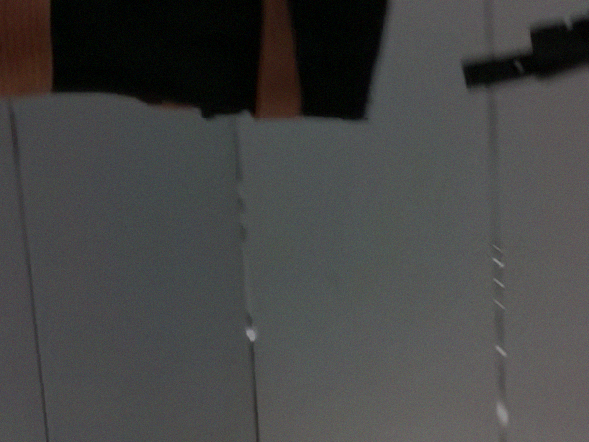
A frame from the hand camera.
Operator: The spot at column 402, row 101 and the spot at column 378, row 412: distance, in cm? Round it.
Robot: 44 cm
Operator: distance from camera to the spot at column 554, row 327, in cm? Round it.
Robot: 70 cm
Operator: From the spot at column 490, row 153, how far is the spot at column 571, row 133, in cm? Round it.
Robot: 9 cm
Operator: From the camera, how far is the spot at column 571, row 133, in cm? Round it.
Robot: 67 cm
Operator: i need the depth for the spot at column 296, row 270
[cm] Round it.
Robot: 85 cm
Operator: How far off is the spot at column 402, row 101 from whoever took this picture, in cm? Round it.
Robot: 77 cm
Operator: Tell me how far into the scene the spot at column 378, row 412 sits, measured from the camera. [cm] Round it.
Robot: 81 cm
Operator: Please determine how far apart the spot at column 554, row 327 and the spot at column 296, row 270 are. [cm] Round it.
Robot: 36 cm
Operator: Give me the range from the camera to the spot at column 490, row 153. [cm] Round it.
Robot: 72 cm
